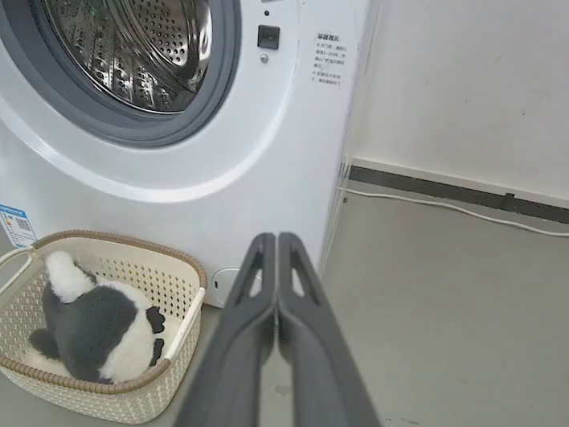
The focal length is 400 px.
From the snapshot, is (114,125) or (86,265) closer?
(114,125)

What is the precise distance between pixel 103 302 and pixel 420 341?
1.748 ft

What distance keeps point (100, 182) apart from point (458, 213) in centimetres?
82.8

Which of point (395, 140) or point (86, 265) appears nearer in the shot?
point (86, 265)

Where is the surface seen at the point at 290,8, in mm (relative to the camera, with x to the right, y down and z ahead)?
(5, -199, 386)

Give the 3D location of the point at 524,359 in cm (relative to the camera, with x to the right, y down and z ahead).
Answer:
(41.2, 25.1, 68.8)

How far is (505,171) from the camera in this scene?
3.143 feet

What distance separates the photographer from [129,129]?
0.531m

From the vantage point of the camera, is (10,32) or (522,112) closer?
(10,32)

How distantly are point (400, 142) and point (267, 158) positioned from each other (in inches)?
23.82

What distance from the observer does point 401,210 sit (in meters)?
1.004

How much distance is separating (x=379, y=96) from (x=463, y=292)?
1.534 feet

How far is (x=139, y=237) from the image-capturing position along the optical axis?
24.50 inches

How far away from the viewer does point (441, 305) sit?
2.529 feet

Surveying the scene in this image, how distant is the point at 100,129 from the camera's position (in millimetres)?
542

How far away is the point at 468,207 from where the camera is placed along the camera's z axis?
3.320 ft

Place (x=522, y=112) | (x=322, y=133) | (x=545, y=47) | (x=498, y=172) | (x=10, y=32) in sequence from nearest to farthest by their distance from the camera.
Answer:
(x=322, y=133) → (x=10, y=32) → (x=545, y=47) → (x=522, y=112) → (x=498, y=172)

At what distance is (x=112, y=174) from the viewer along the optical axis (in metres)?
0.579

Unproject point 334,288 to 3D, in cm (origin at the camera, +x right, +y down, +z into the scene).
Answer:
(9.7, 14.8, 78.9)

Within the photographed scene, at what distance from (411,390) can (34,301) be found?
0.618 metres

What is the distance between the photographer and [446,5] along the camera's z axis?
2.604ft

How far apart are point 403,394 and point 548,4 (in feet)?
2.471

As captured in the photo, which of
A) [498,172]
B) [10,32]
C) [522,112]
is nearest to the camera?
[10,32]
